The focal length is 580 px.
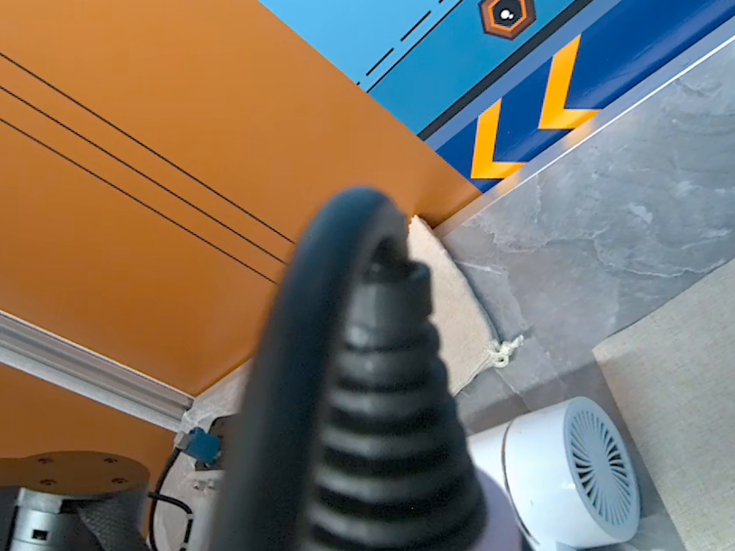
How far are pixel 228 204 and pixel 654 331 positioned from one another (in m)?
0.444

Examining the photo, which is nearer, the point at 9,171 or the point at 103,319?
the point at 9,171

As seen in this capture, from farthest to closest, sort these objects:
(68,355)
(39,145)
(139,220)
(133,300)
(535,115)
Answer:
1. (68,355)
2. (133,300)
3. (139,220)
4. (39,145)
5. (535,115)

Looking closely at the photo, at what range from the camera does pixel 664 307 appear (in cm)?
34.7

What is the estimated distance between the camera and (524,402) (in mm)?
410

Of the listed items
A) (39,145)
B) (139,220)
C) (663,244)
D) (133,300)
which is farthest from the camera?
(133,300)

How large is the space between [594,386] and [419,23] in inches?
11.56

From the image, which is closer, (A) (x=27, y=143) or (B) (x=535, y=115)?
(B) (x=535, y=115)

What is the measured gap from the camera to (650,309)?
364 millimetres

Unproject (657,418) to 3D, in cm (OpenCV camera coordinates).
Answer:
(16.2, 7.3, 32.4)

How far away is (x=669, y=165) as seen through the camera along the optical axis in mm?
398

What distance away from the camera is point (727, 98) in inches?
15.05

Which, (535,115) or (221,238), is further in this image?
(221,238)

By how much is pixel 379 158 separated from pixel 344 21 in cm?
13.8

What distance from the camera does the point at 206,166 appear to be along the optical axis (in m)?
0.593

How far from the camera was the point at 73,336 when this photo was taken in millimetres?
845

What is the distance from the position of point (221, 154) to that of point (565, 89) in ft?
1.100

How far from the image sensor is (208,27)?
0.480 m

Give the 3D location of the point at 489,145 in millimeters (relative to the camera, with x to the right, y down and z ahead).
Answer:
(118, -119, 546)

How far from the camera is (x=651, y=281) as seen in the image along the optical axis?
1.215 feet

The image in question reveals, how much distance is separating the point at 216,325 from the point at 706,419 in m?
0.627

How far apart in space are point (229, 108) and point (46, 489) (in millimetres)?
372

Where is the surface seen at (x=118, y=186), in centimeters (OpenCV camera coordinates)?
(-26.6, -9.2, 62.4)
